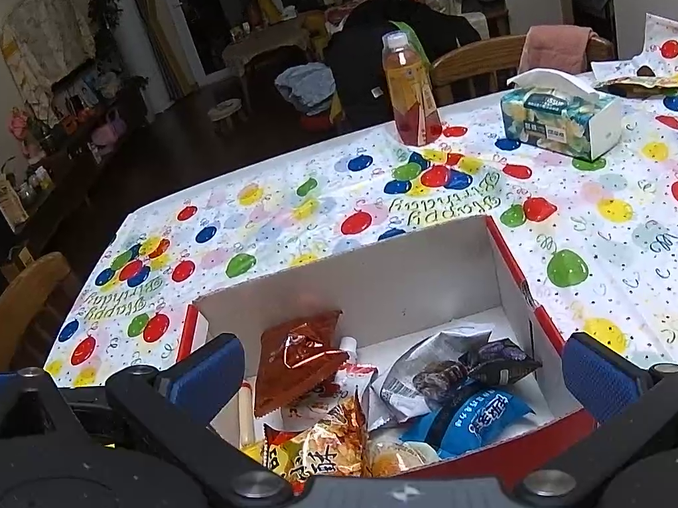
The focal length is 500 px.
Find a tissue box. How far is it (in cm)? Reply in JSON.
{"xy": [580, 125], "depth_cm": 61.8}
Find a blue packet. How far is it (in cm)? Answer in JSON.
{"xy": [474, 422], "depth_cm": 33.3}
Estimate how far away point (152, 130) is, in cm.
398.6
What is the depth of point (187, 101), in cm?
446.7
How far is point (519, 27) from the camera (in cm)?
230.3
